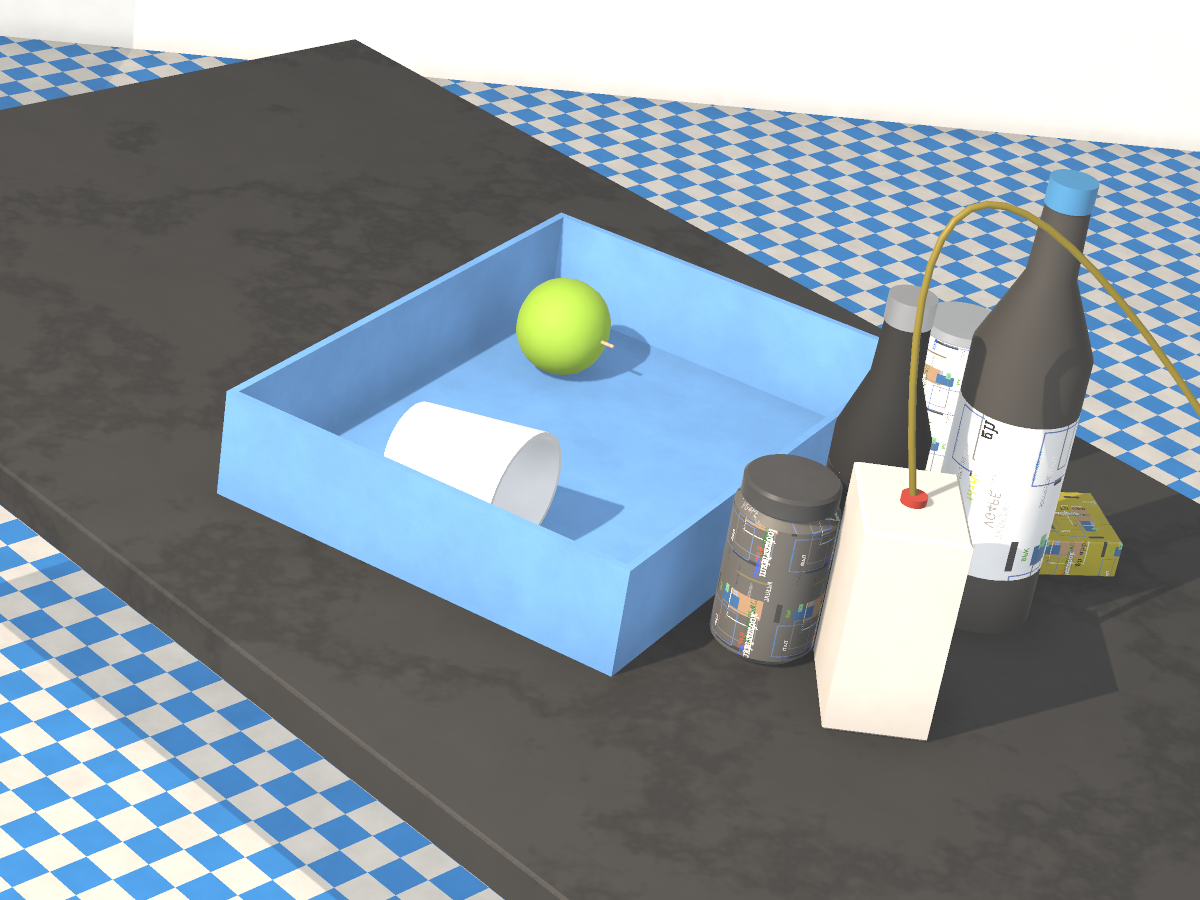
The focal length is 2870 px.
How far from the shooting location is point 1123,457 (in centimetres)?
380.8

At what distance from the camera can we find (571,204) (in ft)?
7.627

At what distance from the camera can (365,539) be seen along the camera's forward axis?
179.4cm

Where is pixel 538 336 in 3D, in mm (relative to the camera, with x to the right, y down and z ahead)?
(-43, -80, 2017)

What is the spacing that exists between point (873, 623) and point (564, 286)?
1.477ft

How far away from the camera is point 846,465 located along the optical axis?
5.729 ft

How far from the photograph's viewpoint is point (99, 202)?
2199mm

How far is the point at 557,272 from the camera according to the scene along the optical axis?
84.22 inches

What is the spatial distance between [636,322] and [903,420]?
42.5cm

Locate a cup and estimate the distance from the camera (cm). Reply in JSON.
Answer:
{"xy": [480, 457], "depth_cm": 178.3}

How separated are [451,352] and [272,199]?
0.932 ft

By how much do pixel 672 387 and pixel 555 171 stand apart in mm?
376

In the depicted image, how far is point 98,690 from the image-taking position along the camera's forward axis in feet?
9.848

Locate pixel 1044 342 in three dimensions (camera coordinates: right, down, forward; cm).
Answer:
(27.0, -6.5, 174.4)

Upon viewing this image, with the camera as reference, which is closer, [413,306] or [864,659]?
[864,659]

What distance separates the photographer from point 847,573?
1.691 m

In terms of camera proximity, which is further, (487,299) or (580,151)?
(580,151)

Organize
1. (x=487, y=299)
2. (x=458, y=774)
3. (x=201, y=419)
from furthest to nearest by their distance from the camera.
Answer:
(x=487, y=299) > (x=201, y=419) > (x=458, y=774)
